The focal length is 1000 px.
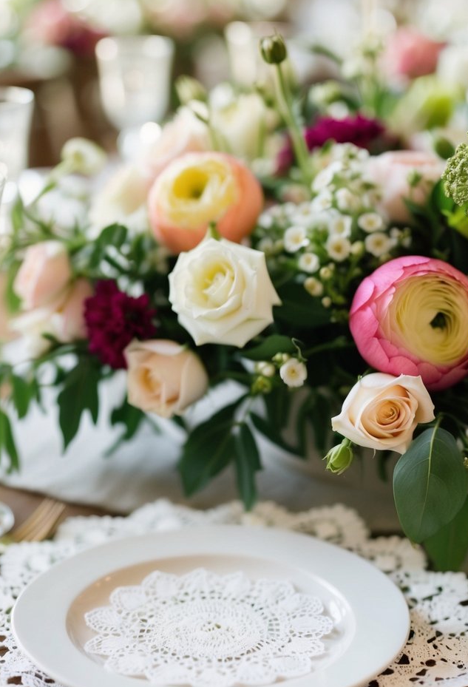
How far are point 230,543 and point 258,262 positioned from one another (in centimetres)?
21

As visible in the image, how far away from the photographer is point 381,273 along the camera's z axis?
71 centimetres

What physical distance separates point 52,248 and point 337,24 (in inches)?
109

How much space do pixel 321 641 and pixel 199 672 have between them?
8 centimetres

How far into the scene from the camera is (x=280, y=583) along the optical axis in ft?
2.31

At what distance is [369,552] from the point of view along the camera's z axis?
30.4 inches

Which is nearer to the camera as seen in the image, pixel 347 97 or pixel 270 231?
pixel 270 231

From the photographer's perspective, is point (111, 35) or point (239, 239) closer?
point (239, 239)

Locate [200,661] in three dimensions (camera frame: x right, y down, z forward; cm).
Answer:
(-2, 20, 62)

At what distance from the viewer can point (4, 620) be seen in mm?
671

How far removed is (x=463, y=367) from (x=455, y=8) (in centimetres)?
235

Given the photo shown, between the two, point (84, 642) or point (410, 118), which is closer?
point (84, 642)

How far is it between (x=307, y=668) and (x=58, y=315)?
0.41 m

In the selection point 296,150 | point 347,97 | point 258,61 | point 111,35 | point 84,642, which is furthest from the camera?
point 111,35

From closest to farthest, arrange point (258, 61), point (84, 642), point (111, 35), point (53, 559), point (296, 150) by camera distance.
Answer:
point (84, 642) < point (53, 559) < point (296, 150) < point (258, 61) < point (111, 35)

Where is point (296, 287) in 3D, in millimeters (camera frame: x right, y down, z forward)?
(50, -45, 805)

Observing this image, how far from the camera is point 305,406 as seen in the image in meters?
0.83

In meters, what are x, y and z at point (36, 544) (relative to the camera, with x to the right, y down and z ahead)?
(-0.15, 0.16, 0.77)

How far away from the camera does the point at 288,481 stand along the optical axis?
3.01 ft

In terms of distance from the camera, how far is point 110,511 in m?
0.86

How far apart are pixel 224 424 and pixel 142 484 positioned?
12 cm

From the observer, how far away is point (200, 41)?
343cm

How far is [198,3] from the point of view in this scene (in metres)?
3.48
